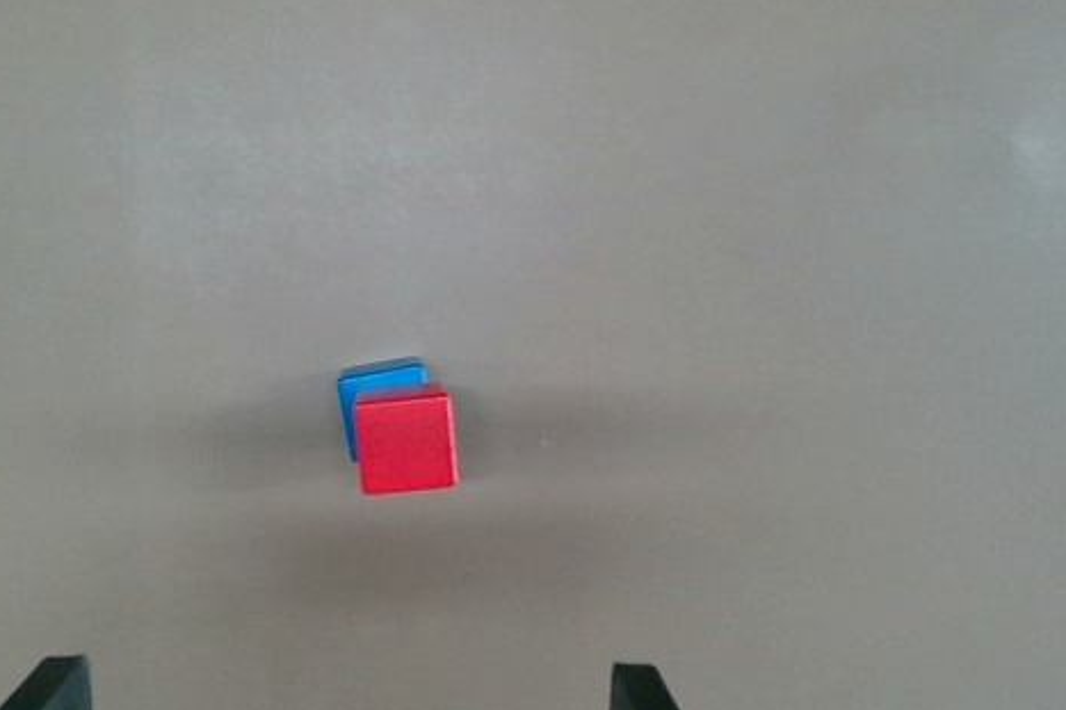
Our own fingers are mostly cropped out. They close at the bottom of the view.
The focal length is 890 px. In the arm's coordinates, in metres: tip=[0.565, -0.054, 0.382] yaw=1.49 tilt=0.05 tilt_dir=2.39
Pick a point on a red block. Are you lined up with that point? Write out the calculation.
Red block: at (407, 441)
Spot straight below the gripper: (371, 436)
Gap right in the image ≈ 0.018 m
Gap up in the image ≈ -0.004 m
Image right, in the arm's axes = (cos(yaw), sin(yaw)) = (cos(1.49), sin(1.49)) = (0.081, 0.997)
Image up, in the arm's axes = (-sin(yaw), cos(yaw)) = (-0.997, 0.081)
Move = gap right · image right + gap up · image up = 0.018 · (0.081, 0.997) + (-0.004) · (-0.997, 0.081) = (0.005, 0.018) m
Target = tip + move = (0.565, -0.054) + (0.005, 0.018) = (0.570, -0.036) m
Distance to move = √(0.005² + 0.018²) = 0.019 m
Lined up (within 0.02 m)? 0.019 < 0.02, so yes
